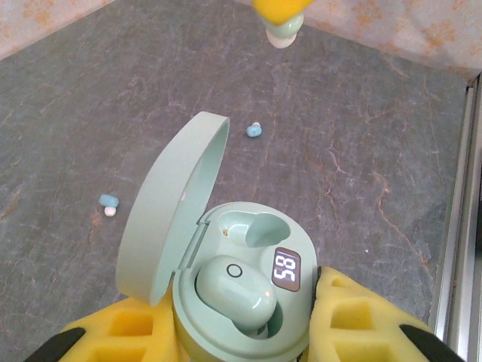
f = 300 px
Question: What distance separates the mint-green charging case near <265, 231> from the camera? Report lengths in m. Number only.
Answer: 0.109

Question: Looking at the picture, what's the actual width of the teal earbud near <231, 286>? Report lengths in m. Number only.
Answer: 0.014

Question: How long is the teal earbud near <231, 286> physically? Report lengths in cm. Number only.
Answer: 2.1

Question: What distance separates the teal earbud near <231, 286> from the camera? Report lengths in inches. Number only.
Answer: 2.8

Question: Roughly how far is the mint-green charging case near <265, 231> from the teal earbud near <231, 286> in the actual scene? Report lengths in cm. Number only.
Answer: 4.0

